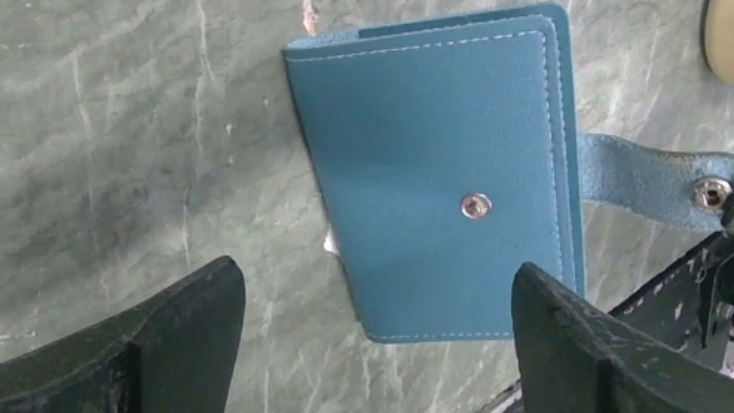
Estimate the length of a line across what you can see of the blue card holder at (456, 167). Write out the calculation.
True size ≈ 7.9 cm
Edge pixels: (328, 211), (579, 137)
Size in the image = √((579 − 328)² + (211 − 137)²) = 262 px
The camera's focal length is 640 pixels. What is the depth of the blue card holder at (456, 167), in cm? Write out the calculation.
Depth = focal length × true size / size in the image = 640 × 7.9 / 262 = 19.3 cm
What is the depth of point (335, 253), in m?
0.21
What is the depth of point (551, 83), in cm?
16.4
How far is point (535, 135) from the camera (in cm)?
17.2
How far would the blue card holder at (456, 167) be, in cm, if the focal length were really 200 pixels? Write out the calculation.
Depth = focal length × true size / size in the image = 200 × 7.9 / 262 = 6.0 cm
